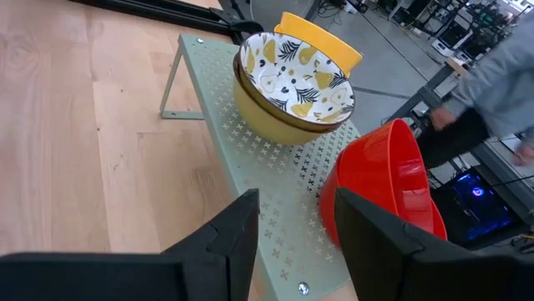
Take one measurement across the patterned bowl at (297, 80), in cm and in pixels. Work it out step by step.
Physical size ≈ 11.6 cm
Edge pixels: (241, 46), (348, 118)
Apparent size = √((348 − 241)² + (118 − 46)²) = 129 px
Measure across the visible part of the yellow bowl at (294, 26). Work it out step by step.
Physical size ≈ 12.1 cm
Edge pixels: (281, 19), (354, 65)
Apparent size = √((354 − 281)² + (65 − 19)²) = 86 px
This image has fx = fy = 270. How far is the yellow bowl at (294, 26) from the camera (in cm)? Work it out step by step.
Distance = focal length × physical size / apparent size = 270 × 12.1 / 86 = 38.0 cm
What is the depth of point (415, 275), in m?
0.056
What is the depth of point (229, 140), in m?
0.258
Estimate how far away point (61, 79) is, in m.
0.374
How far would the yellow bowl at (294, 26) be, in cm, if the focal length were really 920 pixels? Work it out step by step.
Distance = focal length × physical size / apparent size = 920 × 12.1 / 86 = 129.4 cm
